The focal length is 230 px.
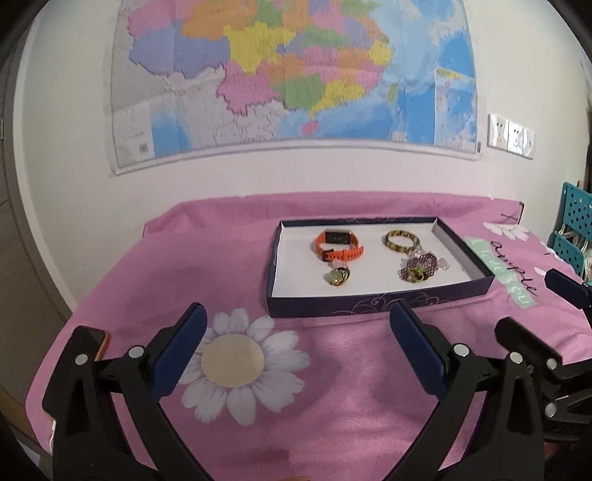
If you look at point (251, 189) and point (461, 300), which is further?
point (251, 189)

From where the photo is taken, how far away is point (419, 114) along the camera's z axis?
381mm

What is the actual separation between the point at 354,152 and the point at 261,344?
1.278 feet

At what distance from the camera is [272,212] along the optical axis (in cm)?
46.8

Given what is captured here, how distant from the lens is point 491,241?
334 millimetres

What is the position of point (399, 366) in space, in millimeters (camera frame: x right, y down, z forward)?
(95, 119, 173)

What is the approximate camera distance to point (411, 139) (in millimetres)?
409

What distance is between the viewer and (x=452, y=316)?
0.695ft

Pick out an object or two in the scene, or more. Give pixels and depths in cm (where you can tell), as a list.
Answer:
- dark blue tray [374,302]: 22.5 cm
- tortoiseshell bangle [402,239]
- phone [100,342]
- teal perforated basket [578,209]
- map [296,74]: 35.5 cm
- orange watch [337,245]

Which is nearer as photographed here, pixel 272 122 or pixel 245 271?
pixel 245 271

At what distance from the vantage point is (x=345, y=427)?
0.421 feet

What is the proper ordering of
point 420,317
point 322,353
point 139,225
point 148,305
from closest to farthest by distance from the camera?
1. point 322,353
2. point 420,317
3. point 148,305
4. point 139,225

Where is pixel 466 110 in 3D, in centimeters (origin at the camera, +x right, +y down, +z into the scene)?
(39.6, -30.2, 35.8)

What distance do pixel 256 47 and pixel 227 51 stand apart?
6.1 cm

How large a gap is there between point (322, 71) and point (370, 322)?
431 mm

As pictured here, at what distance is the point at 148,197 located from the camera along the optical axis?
0.480m

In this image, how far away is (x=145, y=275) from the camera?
0.995 feet
